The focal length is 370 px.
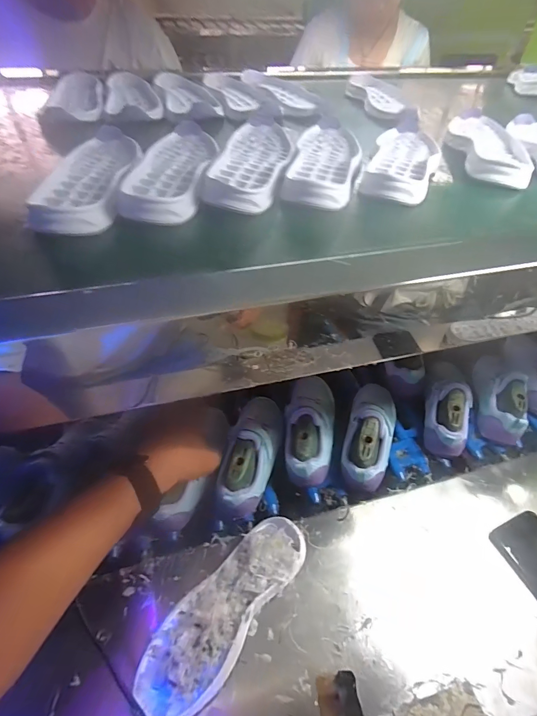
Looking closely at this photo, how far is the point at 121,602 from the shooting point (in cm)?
41.5

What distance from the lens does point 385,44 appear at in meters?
1.04

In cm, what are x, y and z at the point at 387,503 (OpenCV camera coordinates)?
(16.2, 19.7, 49.6)

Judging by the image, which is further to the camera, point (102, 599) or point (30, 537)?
point (102, 599)

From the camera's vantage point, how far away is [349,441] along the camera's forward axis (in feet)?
1.81

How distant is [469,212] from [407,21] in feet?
3.22

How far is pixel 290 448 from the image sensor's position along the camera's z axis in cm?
53.3

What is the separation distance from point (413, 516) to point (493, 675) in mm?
166

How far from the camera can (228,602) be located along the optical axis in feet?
1.29

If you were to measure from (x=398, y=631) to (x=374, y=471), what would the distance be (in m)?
0.18

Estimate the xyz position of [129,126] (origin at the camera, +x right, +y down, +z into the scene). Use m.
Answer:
(-0.180, -0.301, 0.490)

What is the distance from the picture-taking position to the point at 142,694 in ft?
1.12

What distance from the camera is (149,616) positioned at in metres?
0.40

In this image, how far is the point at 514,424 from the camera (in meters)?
0.55

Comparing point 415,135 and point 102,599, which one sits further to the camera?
point 415,135

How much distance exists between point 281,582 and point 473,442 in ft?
1.27

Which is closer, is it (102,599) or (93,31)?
(102,599)

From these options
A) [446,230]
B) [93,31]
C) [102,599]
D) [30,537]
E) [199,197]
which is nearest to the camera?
[30,537]

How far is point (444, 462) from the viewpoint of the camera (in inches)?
22.33

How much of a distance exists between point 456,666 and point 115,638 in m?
0.36

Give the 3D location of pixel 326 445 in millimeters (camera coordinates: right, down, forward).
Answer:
(86, 128, 538)

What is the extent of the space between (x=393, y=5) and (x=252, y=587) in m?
1.36

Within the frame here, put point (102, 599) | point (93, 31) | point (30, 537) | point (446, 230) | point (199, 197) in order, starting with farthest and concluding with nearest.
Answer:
point (93, 31) → point (446, 230) → point (102, 599) → point (199, 197) → point (30, 537)
